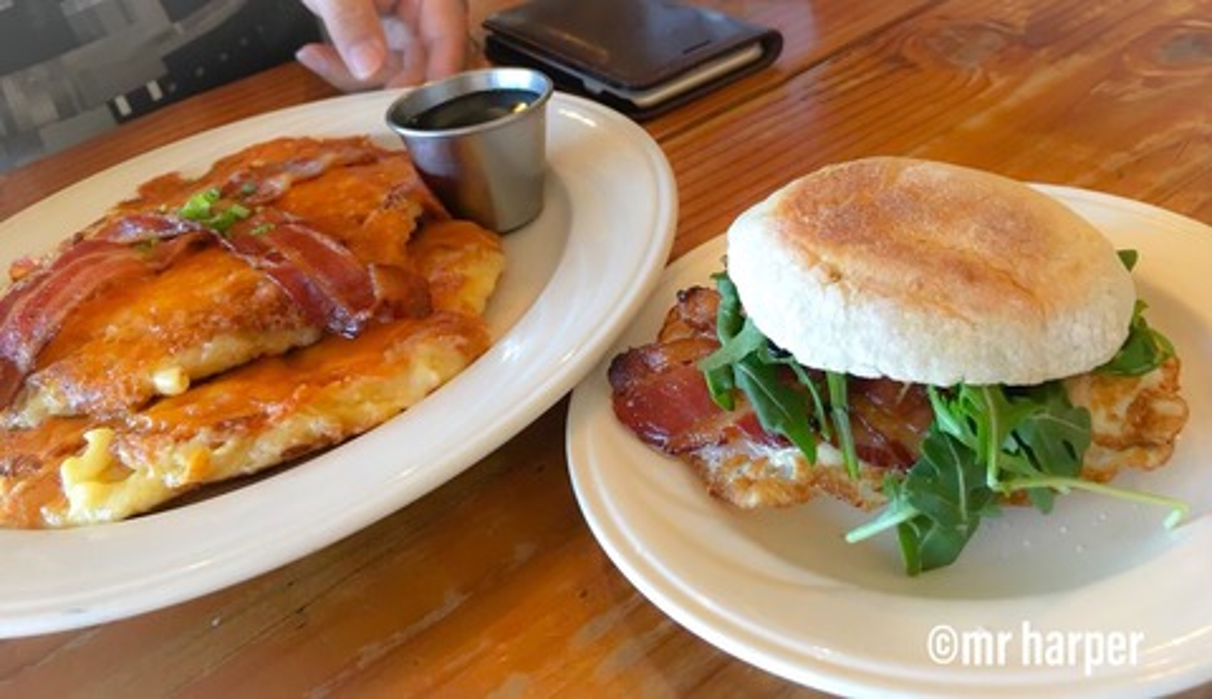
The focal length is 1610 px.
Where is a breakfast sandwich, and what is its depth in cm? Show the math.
Position in the image: (907, 357)
Endpoints: (614, 362), (1175, 357)
Size in the image = √((1175 - 614)² + (362 - 357)²) = 561 px
Real size ≈ 12.6 cm
Distance from the camera = focal length · real size / size in the image = 1610 · 12.6 / 561 = 36.2 cm
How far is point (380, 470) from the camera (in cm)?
38.0
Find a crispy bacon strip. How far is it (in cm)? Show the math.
Position in the image: (705, 425)
Endpoints: (609, 372), (922, 432)
Size in the image = √((922 - 609)² + (432 - 372)²) = 319 px
Real size ≈ 7.6 cm
Distance from the camera = focal length · real size / size in the image = 1610 · 7.6 / 319 = 38.4 cm
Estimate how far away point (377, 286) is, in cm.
43.7
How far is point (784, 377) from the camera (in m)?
0.375
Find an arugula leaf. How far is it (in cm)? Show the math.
Position in the image: (758, 374)
Endpoints: (715, 276), (814, 463)
Size in the image = √((814 - 715)² + (463 - 276)²) = 212 px
Real size ≈ 4.9 cm
Distance from the camera = focal length · real size / size in the image = 1610 · 4.9 / 212 = 37.2 cm
